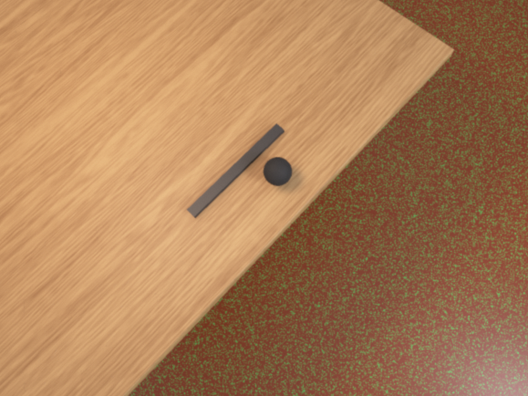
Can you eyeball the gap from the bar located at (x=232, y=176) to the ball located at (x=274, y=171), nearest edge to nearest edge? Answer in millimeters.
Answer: About 41 millimeters
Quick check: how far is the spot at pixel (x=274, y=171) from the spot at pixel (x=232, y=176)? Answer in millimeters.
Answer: About 117 millimeters
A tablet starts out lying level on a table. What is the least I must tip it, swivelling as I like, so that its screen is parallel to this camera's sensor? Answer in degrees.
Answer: About 20°
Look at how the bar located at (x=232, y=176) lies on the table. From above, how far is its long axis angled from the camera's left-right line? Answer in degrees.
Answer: About 45°
